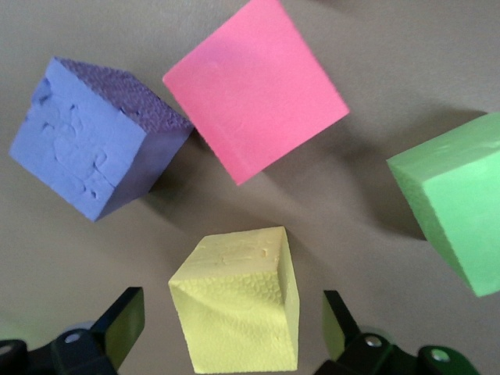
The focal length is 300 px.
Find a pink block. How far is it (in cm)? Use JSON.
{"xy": [252, 87], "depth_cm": 12.9}
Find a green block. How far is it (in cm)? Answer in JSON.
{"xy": [447, 176], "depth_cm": 12.3}
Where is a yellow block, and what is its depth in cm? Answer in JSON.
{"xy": [235, 294], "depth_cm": 15.0}
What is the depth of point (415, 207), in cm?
16.8
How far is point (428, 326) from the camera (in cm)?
20.5
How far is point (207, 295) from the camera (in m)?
0.15
